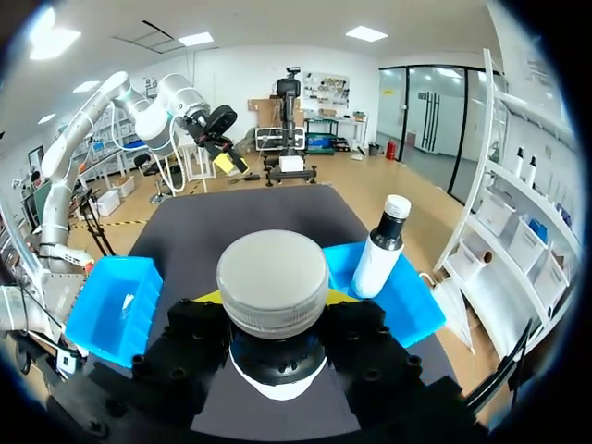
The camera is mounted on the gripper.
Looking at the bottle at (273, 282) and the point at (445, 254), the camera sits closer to the bottle at (273, 282).
